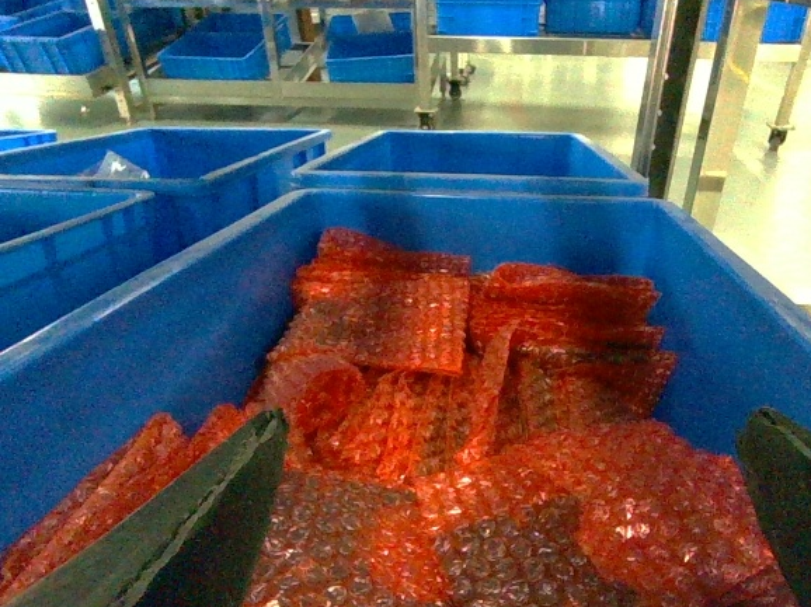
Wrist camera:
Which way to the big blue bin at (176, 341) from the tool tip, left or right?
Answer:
left
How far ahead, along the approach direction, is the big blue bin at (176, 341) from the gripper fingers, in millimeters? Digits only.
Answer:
187
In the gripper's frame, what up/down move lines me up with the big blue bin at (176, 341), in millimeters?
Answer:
113 down
